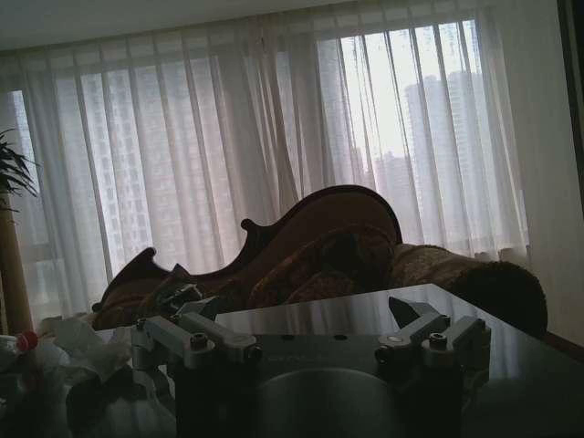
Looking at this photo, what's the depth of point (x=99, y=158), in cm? 245.4
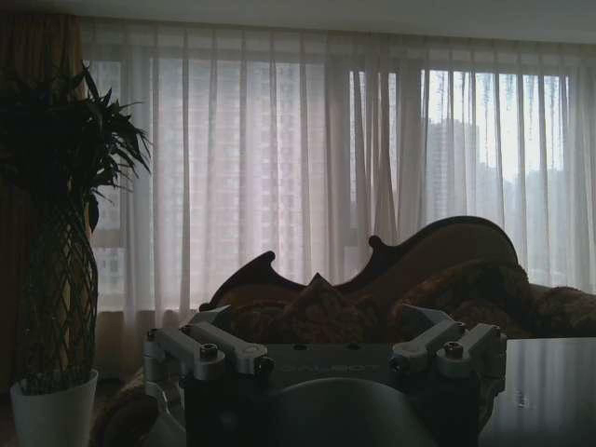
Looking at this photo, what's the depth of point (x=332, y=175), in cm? 244.8
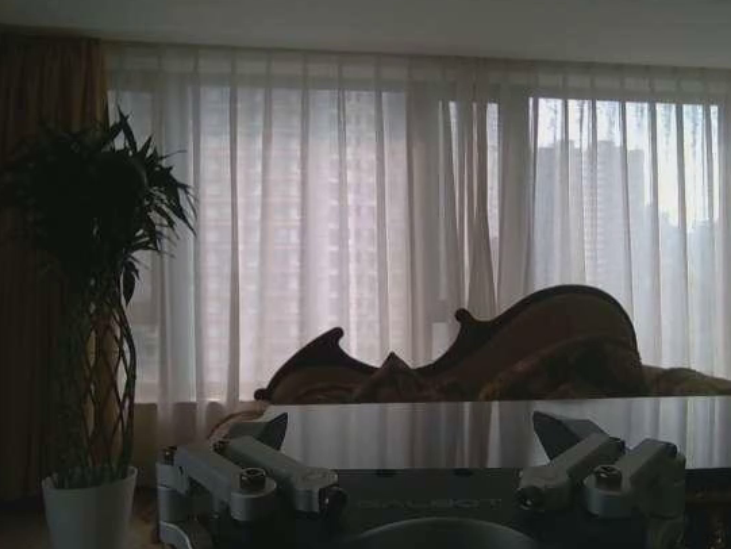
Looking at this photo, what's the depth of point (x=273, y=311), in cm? 278.9
